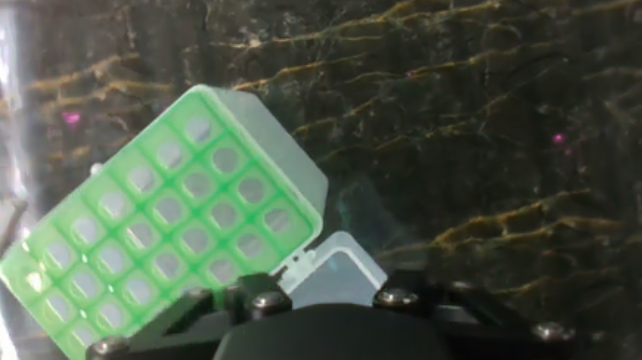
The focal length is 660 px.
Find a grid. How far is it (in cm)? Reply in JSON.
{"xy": [183, 220], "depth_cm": 28.9}
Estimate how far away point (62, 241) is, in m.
0.293
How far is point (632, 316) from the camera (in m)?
0.413
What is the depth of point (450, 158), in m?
0.417
